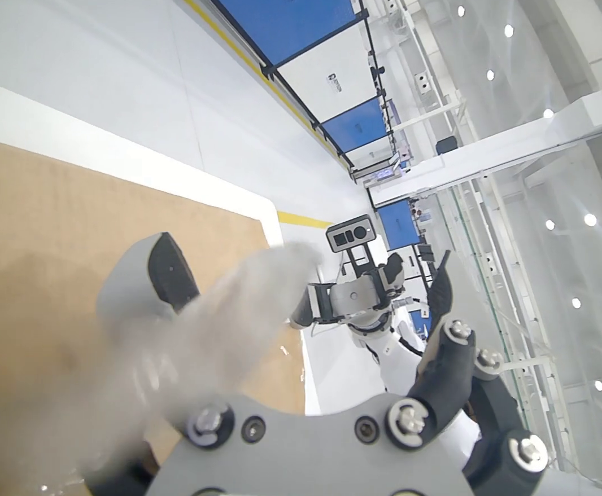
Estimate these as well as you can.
In this photo, of point 433,417 and point 227,24, the more distant one is point 227,24.
In this photo, of point 240,55 and point 356,126, the more distant one is point 356,126.
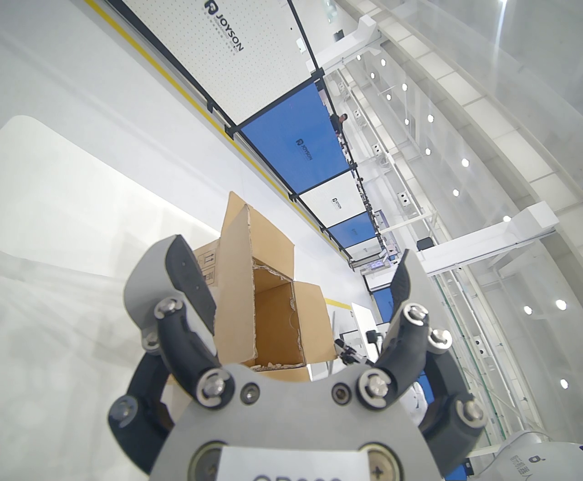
In this photo, of point 229,341 and point 287,125, the more distant one is point 287,125.
In this photo, of point 248,38 and point 220,142, the more distant one is point 220,142.
